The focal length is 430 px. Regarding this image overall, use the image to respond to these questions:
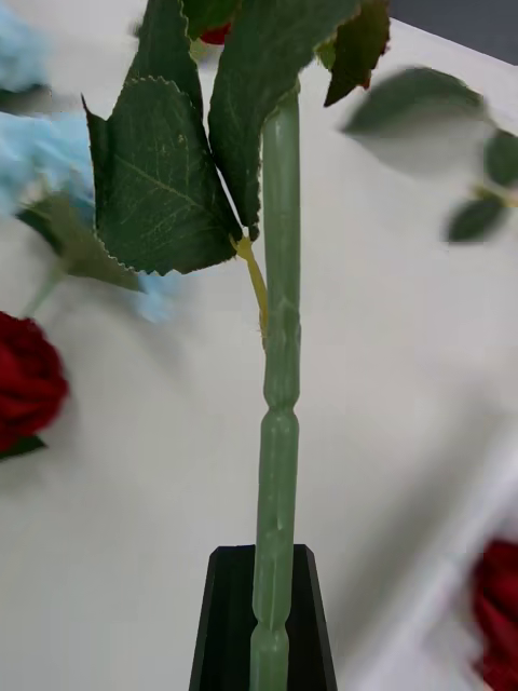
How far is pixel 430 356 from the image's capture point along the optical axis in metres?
0.280

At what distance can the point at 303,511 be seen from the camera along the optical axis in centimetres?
27.1

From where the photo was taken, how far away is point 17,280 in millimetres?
361

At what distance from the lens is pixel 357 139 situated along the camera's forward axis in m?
0.332

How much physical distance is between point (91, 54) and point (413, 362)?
423 millimetres

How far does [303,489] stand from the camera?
0.274 meters

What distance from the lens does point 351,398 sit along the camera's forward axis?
11.15 inches

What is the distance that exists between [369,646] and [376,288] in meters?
0.223

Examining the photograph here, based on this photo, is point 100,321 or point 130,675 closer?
point 130,675

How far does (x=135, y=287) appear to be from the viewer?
12.87 inches

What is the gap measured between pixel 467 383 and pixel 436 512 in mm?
83

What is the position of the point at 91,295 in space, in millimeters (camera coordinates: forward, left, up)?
(343, 131, 42)

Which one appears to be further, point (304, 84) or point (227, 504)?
point (304, 84)

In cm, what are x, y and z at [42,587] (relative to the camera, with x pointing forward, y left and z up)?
(29.0, 14.6, -16.7)

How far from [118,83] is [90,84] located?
0.030 metres

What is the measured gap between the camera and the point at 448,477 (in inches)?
10.23

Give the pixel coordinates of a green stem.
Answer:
(278, 432)
